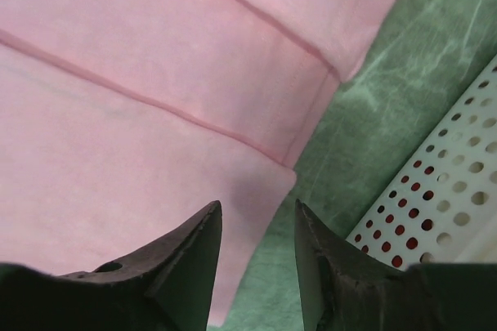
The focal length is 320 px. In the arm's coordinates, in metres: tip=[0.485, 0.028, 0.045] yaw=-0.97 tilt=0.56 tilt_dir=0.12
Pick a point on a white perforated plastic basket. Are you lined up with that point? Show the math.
White perforated plastic basket: pixel (453, 203)
Spot straight below the gripper: (242, 182)
Gap right in the picture ≈ 0.086 m
Gap up in the picture ≈ 0.004 m
Picture right, in the arm's axes = (cos(yaw), sin(yaw)) = (cos(-0.97), sin(-0.97)) = (0.565, -0.825)
Picture up, in the arm's axes = (-sin(yaw), cos(yaw)) = (0.825, 0.565)
Move = gap right × picture right + gap up × picture up = 0.086 × (0.565, -0.825) + 0.004 × (0.825, 0.565) = (0.052, -0.069) m
Target = tip + move = (0.485, 0.028) + (0.052, -0.069) = (0.537, -0.041) m
Distance to move = √(0.052² + (-0.069)²) = 0.086 m
Lined up (within 0.02 m)? 0.086 ≥ 0.02, so no
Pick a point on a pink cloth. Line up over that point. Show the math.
Pink cloth: pixel (162, 95)
Spot straight below the gripper: (242, 182)
Gap right in the picture ≈ -0.037 m
Gap up in the picture ≈ 0.050 m
Picture right, in the arm's axes = (cos(yaw), sin(yaw)) = (cos(-0.97), sin(-0.97)) = (0.565, -0.825)
Picture up, in the arm's axes = (-sin(yaw), cos(yaw)) = (0.825, 0.565)
Move = gap right × picture right + gap up × picture up = -0.037 × (0.565, -0.825) + 0.050 × (0.825, 0.565) = (0.020, 0.059) m
Target = tip + move = (0.485, 0.028) + (0.020, 0.059) = (0.505, 0.087) m
Distance to move = √(0.020² + 0.059²) = 0.062 m
Already lined up (within 0.02 m)? 0.062 ≥ 0.02, so no
